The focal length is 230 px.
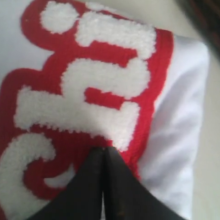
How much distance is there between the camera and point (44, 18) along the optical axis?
0.122 metres

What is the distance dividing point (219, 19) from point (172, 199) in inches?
5.20

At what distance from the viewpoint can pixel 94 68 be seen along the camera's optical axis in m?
0.122

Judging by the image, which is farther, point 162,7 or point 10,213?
point 162,7

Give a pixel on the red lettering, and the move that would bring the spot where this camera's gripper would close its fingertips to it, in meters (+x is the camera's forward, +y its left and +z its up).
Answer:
(105,98), offset (-0.001, 0.000, 0.035)

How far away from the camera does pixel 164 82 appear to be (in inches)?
5.11

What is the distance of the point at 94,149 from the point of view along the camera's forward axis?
0.113 metres

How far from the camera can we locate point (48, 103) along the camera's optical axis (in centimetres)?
11.6

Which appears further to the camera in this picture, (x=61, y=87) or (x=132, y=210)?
(x=61, y=87)

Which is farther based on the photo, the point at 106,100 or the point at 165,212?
the point at 106,100

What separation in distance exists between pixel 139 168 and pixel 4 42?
3.93 inches

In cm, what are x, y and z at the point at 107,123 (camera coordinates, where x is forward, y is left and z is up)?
(11.9, 0.1, -0.7)

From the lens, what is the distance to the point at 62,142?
116 mm

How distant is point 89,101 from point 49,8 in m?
0.057

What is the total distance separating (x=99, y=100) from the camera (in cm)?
12.0

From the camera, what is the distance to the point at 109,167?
0.095m

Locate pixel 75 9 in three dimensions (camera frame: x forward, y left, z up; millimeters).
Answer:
(125, 20, 57)

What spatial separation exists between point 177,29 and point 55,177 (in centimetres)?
14.4
